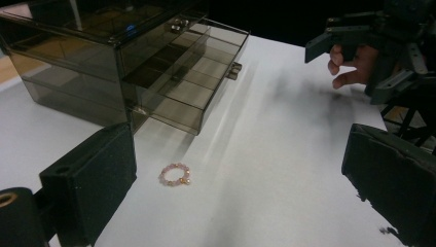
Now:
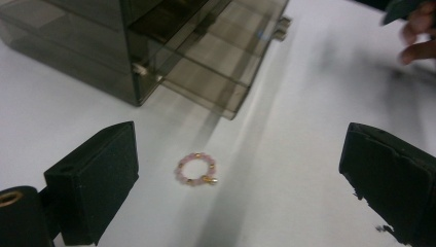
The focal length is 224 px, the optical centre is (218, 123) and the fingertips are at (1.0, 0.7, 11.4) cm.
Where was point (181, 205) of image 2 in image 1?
[163, 199]
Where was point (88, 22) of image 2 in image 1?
[96, 78]
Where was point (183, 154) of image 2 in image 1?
[165, 165]
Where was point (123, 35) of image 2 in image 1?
[119, 84]
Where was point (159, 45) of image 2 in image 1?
[144, 89]
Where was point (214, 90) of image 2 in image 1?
[190, 118]
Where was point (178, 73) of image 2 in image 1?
[162, 109]
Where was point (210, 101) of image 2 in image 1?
[187, 126]
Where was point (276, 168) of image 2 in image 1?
[237, 170]
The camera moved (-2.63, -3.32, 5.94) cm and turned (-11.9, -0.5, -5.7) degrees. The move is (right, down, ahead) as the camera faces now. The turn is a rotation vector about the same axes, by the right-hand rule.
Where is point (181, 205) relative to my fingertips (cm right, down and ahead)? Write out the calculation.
Same point in image 1: (163, 199)
Lens distortion: small
Without the rotation = (163, 199) rotated by (11.9, 0.5, 5.7) degrees = (163, 144)
Shift in y = 144 - 205 = -61 px
Pixels from centre = 144 - 123 = 21 px
Depth = (focal length · move down - pixels from centre · move ahead) / shift = (224 · (-3.32) - 21 · 5.94) / (-61) = (-743.68 - 124.74) / (-61) = -868.42 / (-61) = 14.2 cm
Right of the camera = (x - centre x) · depth / focal length = (181 - 218) · 14.2 / 224 = -2.3 cm
Down from the camera = (y - centre y) · depth / focal length = (205 - 123) · 14.2 / 224 = 5.2 cm
From the fingertips = (right, down, depth) - fingertips = (-2.3, 5.2, 14.2) - (1.0, 0.7, 11.4) = (-3.3, 4.5, 2.8) cm
Between the fingers? no
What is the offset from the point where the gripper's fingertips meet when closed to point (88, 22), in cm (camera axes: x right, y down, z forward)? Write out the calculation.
Same point in image 1: (96, 78)
Lens distortion: small
Without the rotation = (96, 78) rotated by (11.9, 0.5, 5.7) degrees = (98, 14)
Shift in x = 98 - 88 = 10 px
Pixels from centre = 98 - 218 = -120 px
Depth = (focal length · move right - pixels from centre · move ahead) / shift = (224 · (-2.63) - (-120) · 5.94) / 10 = (-589.12 - (-712.8)) / 10 = 123.68 / 10 = 12.4 cm
Right of the camera = (x - centre x) · depth / focal length = (88 - 218) · 12.4 / 224 = -7.2 cm
Down from the camera = (y - centre y) · depth / focal length = (22 - 123) · 12.4 / 224 = -5.6 cm
From the fingertips = (right, down, depth) - fingertips = (-7.2, -5.6, 12.4) - (1.0, 0.7, 11.4) = (-8.2, -6.3, 1.0) cm
Between the fingers? no
